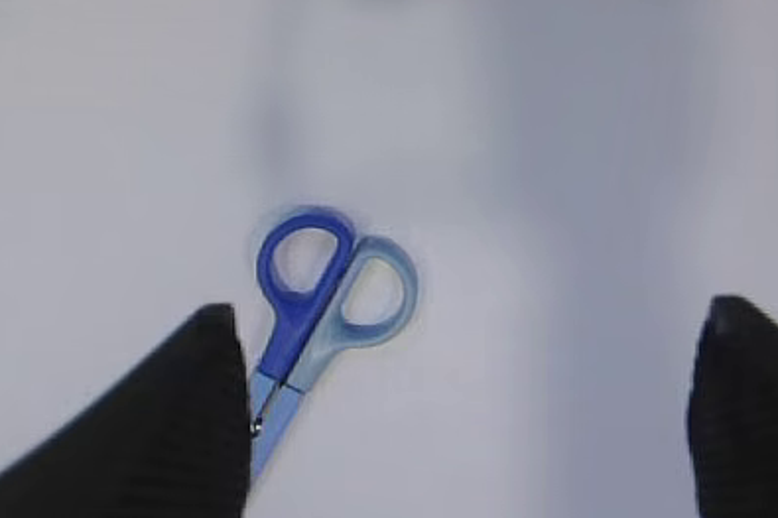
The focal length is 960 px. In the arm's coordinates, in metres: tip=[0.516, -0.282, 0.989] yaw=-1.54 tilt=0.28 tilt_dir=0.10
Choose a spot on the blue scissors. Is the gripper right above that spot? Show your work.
Blue scissors: pixel (316, 310)
Where the gripper would land: (465, 114)
Gap right in the picture ≈ -0.049 m
Gap up in the picture ≈ -0.063 m
Picture right, in the arm's axes = (cos(yaw), sin(yaw)) = (cos(-1.54), sin(-1.54)) = (0.031, -1.000)
Picture up, in the arm's axes = (-sin(yaw), cos(yaw)) = (1.000, 0.031)
Move = gap right * picture right + gap up * picture up = -0.049 * (0.031, -1.000) + (-0.063) * (1.000, 0.031) = (-0.065, 0.047) m
New position = tip + move = (0.516, -0.282) + (-0.065, 0.047) = (0.451, -0.235) m
Distance to move = sqrt((-0.065)^2 + 0.047^2) = 0.080 m
Lined up (within 0.02 m)? 0.080 >= 0.02, so no
